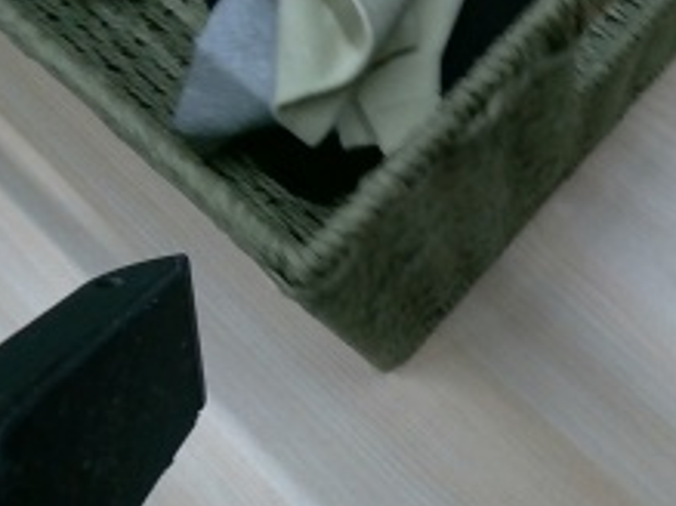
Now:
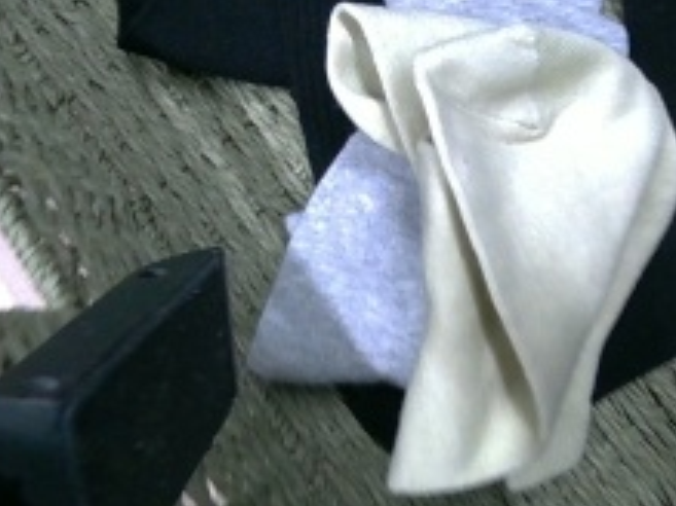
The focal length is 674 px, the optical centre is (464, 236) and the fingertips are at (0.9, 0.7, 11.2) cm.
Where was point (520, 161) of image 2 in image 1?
out of view
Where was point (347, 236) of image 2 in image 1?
[236, 23]
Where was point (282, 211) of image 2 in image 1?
[194, 43]
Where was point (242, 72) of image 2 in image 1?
out of view
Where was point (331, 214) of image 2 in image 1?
[224, 15]
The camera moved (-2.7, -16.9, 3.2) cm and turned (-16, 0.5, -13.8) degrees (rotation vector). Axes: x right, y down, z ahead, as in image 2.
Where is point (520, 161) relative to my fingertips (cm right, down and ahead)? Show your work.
In image 1: out of view, so can't triangulate
Estimated depth ≈ 17.5 cm
Right of the camera = (x - centre x) × depth / focal length = (520 - 464) × 17.5 / 674 = 1.5 cm
Down from the camera = (y - centre y) × depth / focal length = (161 - 236) × 17.5 / 674 = -1.9 cm
From the fingertips = (right, down, depth) - fingertips = (1.5, -1.9, 17.5) - (0.9, 0.7, 11.2) = (0.6, -2.6, 6.3) cm
Between the fingers? no
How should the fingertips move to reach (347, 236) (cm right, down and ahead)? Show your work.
In image 1: (236, 23)
Lens distortion: small
Without the rotation = (236, 23) rotated by (16, -0.5, 13.8) degrees = (285, -271)
Shift in y = -271 - 236 = -507 px
Pixels from centre = -271 - 236 = -507 px
Depth = (focal length × move down - pixels from centre × move ahead) / shift = (674 × (-16.9) - (-507) × 3.2) / (-507) = (-11390.6 - (-1622.4)) / (-507) = -9768.2 / (-507) = 19.3 cm
Right of the camera = (x - centre x) × depth / focal length = (347 - 464) × 19.3 / 674 = -3.4 cm
Down from the camera = (y - centre y) × depth / focal length = (236 - 236) × 19.3 / 674 = 0.0 cm
From the fingertips = (right, down, depth) - fingertips = (-3.4, 0.0, 19.3) - (0.9, 0.7, 11.2) = (-4.3, -0.7, 8.1) cm
Between the fingers? no
